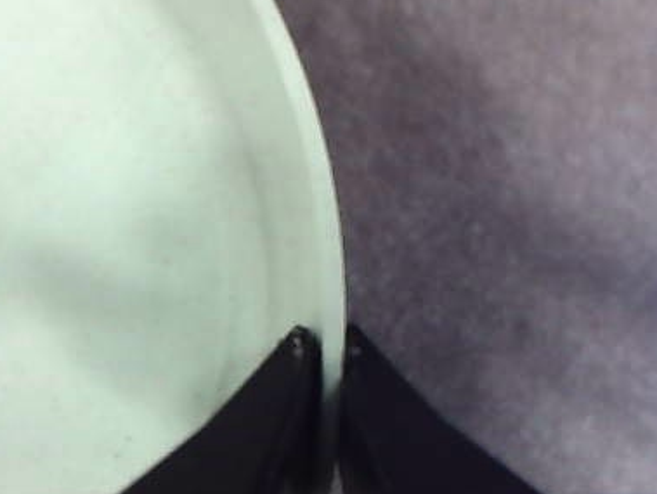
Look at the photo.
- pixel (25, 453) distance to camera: 16.5 centimeters
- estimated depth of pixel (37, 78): 15.4 centimeters
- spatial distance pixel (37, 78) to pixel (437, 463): 11.2 centimeters
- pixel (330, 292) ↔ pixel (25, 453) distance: 8.4 centimeters
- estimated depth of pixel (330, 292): 12.0 centimeters
